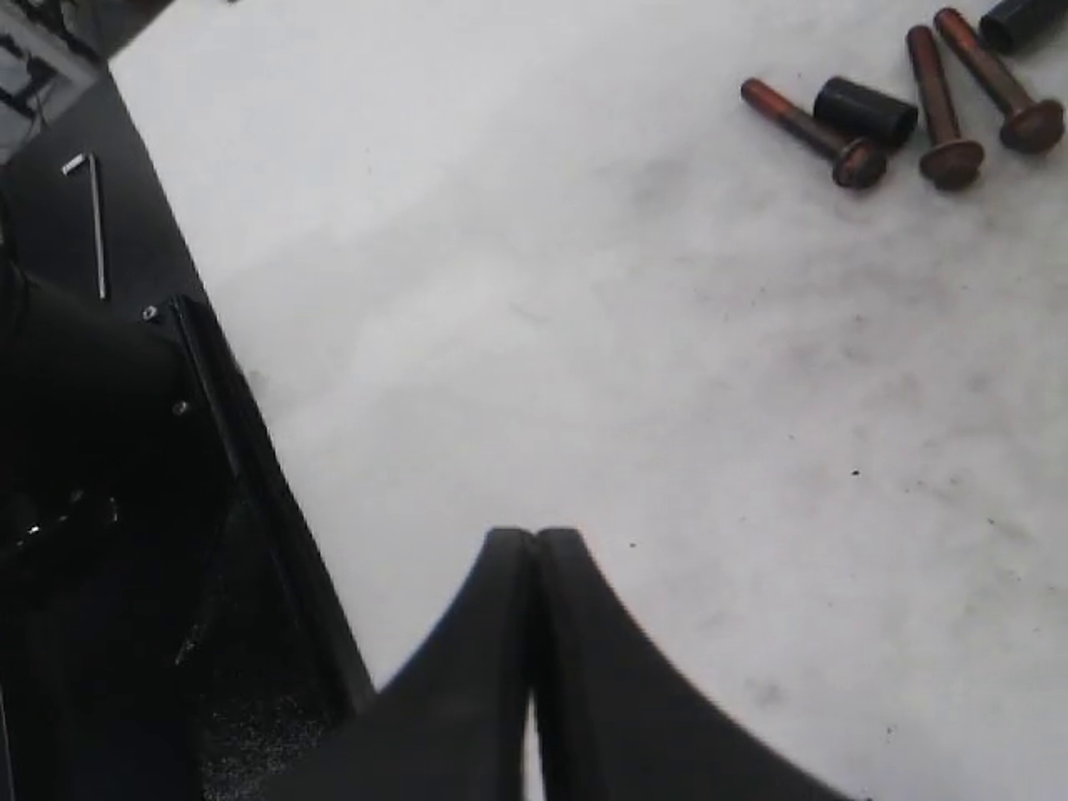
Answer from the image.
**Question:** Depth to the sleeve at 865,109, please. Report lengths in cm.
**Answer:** 30.4

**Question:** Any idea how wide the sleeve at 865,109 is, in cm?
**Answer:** 1.8

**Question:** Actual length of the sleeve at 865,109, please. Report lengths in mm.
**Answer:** 38

